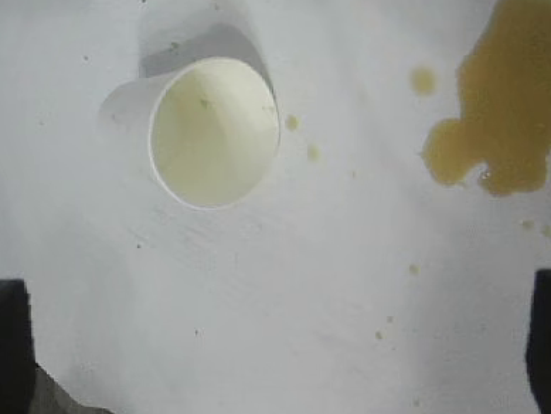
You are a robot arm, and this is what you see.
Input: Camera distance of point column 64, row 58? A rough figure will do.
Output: Looks like 0.47 m.
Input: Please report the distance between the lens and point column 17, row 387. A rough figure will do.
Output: Somewhere near 0.12 m.
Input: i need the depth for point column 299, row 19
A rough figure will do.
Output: Looks like 0.32 m.
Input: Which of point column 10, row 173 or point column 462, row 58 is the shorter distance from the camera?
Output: Point column 462, row 58 is closer to the camera.
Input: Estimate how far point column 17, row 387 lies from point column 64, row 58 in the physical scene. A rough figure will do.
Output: Roughly 0.39 m.
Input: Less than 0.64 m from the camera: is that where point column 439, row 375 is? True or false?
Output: true
